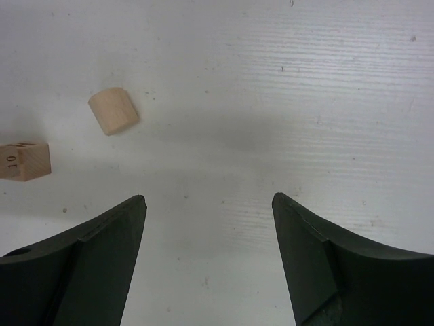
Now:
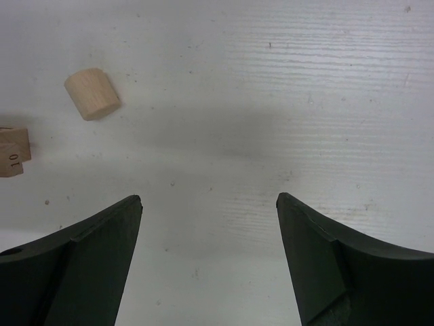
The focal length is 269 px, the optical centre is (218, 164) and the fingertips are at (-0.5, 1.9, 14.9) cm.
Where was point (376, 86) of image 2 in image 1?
[383, 109]
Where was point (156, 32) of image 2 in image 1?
[175, 54]
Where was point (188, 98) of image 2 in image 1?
[203, 115]
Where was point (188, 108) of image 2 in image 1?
[203, 125]
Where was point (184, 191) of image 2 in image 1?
[195, 200]
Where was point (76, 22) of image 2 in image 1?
[100, 44]
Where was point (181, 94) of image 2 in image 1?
[197, 112]
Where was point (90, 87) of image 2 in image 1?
[112, 105]
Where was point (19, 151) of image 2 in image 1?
[41, 165]
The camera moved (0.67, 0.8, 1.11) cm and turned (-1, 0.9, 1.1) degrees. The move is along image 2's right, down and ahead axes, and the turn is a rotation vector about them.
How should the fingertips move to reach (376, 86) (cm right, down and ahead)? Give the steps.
Same point in image 1: (383, 109)
Lens distortion: small
With the camera's turn undone = (383, 109) rotated by (1, -0.9, -1.1) degrees = (377, 102)
Shift in y = 102 - 86 = 16 px
Pixels from centre = 102 - 164 = -62 px
Depth = (focal length * move down - pixels from centre * move ahead) / shift = (269 * 0.8 - (-62) * 1.11) / 16 = (215.2 - (-68.82)) / 16 = 284.02 / 16 = 17.8 cm
Right of the camera ≈ 10.6 cm
Down from the camera ≈ -5.3 cm
From the fingertips = (right, down, depth) - fingertips = (10.6, -5.3, 17.8) - (-0.5, 1.9, 14.9) = (11.1, -7.2, 2.9) cm
Is that point where the fingertips would close? no
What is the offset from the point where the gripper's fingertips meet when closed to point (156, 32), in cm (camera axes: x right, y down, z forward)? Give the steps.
Same point in image 1: (175, 54)
Lens distortion: small
With the camera's turn undone = (175, 54) rotated by (1, -0.9, -1.1) degrees = (168, 49)
Shift in y = 49 - 32 = 17 px
Pixels from centre = 49 - 164 = -115 px
Depth = (focal length * move down - pixels from centre * move ahead) / shift = (269 * 0.8 - (-115) * 1.11) / 17 = (215.2 - (-127.65)) / 17 = 342.85 / 17 = 20.2 cm
Right of the camera = (x - centre x) * depth / focal length = (156 - 218) * 20.2 / 269 = -4.7 cm
Down from the camera = (y - centre y) * depth / focal length = (32 - 164) * 20.2 / 269 = -9.9 cm
From the fingertips = (right, down, depth) - fingertips = (-4.7, -9.9, 20.2) - (-0.5, 1.9, 14.9) = (-4.2, -11.8, 5.3) cm
Is that point where the fingertips would close? no
